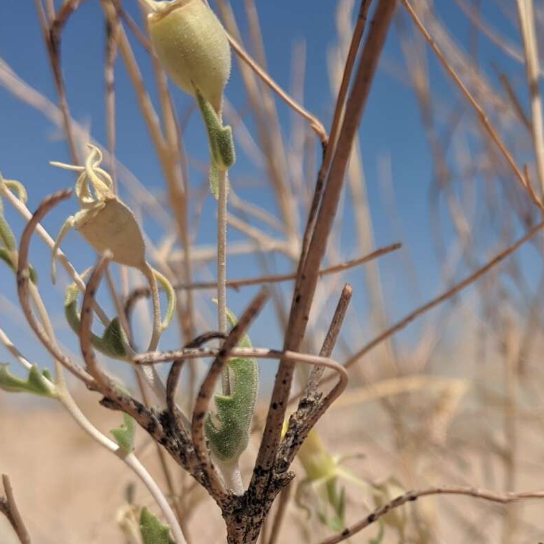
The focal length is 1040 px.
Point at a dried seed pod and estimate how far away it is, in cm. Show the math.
Location: (104, 214)
Edge pixels: (72, 164), (138, 269)
Span in the image = sqrt((138 - 72)^2 + (269 - 164)^2) = 124 px
Actual span ≈ 1.4 cm
Depth = focal length * actual span / span in the image = 1040 * 1.4 / 124 = 11.7 cm
